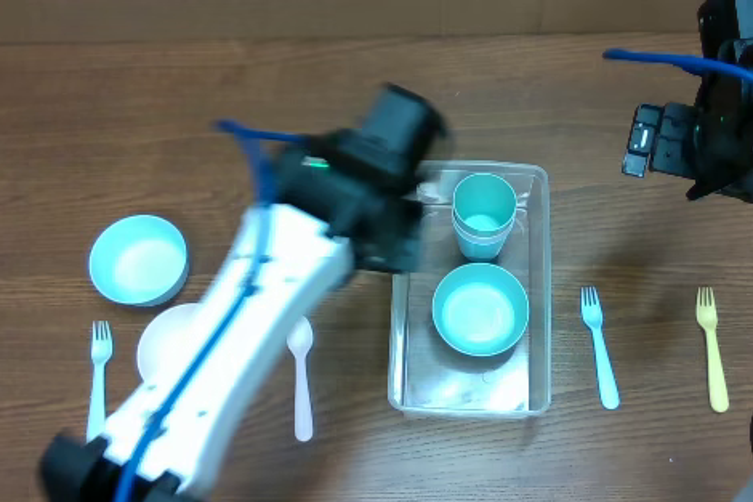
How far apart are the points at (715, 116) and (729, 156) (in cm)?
3.8
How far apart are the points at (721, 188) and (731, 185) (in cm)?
0.9
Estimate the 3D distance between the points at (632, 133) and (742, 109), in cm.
18.6
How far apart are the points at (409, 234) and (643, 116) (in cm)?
25.3
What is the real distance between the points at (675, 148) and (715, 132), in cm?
7.8
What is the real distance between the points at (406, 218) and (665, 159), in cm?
24.5
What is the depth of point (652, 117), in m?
0.697
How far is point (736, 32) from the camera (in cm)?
56.4
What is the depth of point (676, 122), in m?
0.676
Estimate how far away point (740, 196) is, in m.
0.687
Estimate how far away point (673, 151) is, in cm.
67.3
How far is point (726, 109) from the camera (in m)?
0.527
